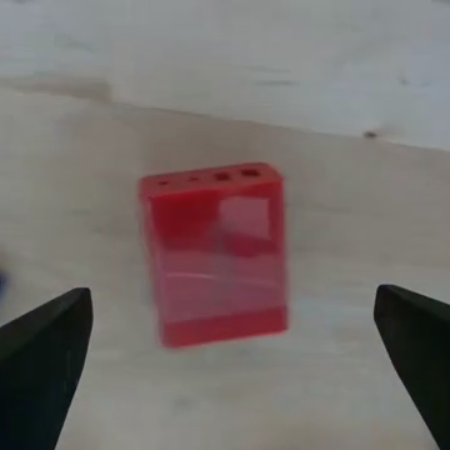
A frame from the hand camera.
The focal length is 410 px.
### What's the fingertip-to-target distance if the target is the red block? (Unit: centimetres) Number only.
1.9

